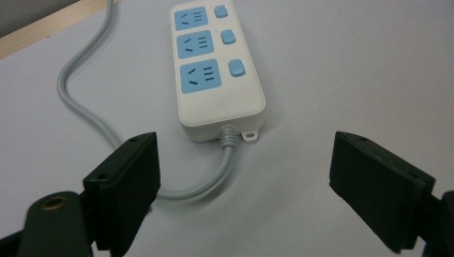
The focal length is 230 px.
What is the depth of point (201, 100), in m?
0.190
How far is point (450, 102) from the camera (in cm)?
19.8
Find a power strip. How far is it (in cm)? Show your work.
Pixel: (220, 93)
Edges: (176, 75), (254, 68)
Size in pixels = sqrt((254 - 176)^2 + (75 - 68)^2) = 78 px
Physical size: about 6.9 cm
Distance = focal length * physical size / size in pixels = 230 * 6.9 / 78 = 20.3 cm
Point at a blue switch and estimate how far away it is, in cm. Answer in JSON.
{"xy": [236, 63], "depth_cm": 20.4}
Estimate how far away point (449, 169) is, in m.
0.170
